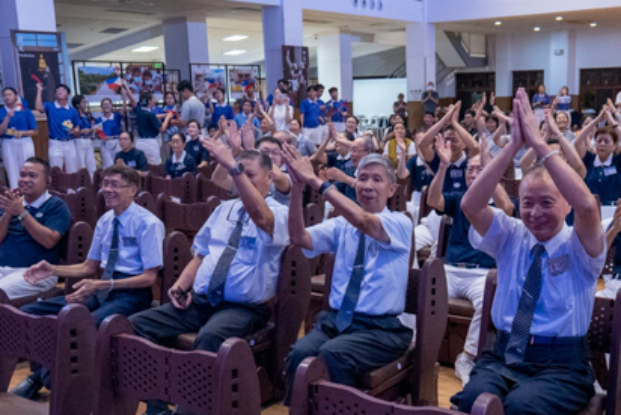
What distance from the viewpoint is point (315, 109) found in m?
11.7

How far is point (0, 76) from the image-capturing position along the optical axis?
997cm

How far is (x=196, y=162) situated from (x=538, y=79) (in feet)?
41.3

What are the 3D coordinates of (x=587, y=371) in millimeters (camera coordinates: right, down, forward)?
(944, 561, 2228)

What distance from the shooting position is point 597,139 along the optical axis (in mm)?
5399

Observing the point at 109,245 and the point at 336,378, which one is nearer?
the point at 336,378

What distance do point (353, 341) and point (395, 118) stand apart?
16.3 ft

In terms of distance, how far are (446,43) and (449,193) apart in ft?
49.0

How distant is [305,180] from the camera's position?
2.80 metres

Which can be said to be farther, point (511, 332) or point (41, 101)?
point (41, 101)

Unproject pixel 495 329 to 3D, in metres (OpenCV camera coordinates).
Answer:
(0.71, 0.47, 2.56)

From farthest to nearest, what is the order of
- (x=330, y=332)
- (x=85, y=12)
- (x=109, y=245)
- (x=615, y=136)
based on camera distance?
(x=85, y=12) → (x=615, y=136) → (x=109, y=245) → (x=330, y=332)

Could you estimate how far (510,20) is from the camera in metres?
15.3

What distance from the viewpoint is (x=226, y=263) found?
3246mm

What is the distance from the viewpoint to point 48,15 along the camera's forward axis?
30.1 ft

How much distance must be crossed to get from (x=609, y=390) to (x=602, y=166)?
3376mm

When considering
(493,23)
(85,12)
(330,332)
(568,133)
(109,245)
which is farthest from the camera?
(493,23)

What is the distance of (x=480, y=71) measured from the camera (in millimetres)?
18678

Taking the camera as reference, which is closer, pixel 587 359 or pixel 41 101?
pixel 587 359

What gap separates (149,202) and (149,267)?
3.62 ft

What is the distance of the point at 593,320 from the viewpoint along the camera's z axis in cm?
240

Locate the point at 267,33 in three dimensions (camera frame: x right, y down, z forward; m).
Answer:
(-0.77, -3.22, 12.95)

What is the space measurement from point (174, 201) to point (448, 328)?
7.07ft
